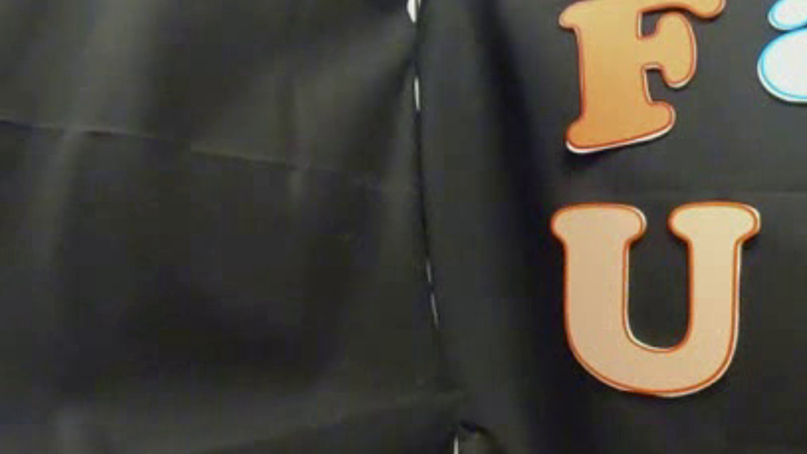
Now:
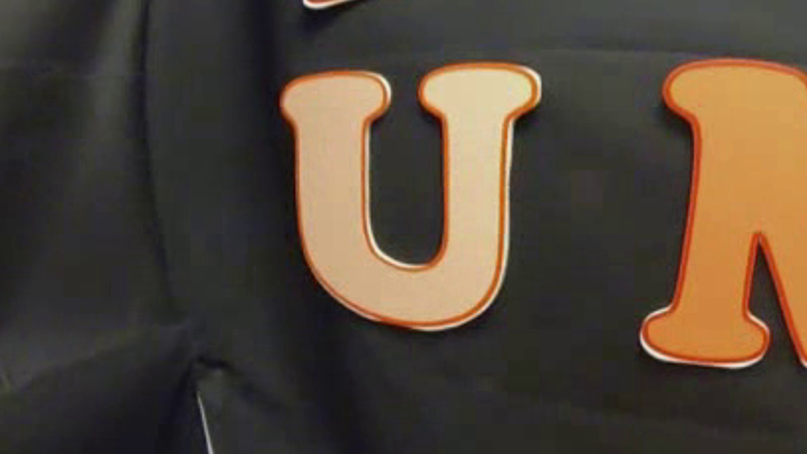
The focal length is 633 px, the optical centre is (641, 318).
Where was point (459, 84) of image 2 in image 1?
[699, 216]
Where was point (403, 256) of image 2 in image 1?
[654, 342]
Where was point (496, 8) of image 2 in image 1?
[718, 159]
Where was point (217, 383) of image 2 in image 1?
[473, 444]
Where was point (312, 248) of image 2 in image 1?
[575, 337]
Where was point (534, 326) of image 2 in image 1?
[754, 388]
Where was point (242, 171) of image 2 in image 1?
[505, 276]
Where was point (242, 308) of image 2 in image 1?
[506, 380]
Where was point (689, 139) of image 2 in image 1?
out of view
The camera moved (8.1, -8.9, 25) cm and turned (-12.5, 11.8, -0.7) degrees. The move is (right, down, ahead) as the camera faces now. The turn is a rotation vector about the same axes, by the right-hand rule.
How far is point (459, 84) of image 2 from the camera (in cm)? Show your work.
Match in image 1: (699, 216)
Lens distortion: too large to triangulate
Depth by eye ≈ 53.9 cm
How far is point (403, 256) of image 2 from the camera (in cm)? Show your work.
Match in image 1: (654, 342)
Lens distortion: too large to triangulate
Depth by eye ≈ 59.9 cm
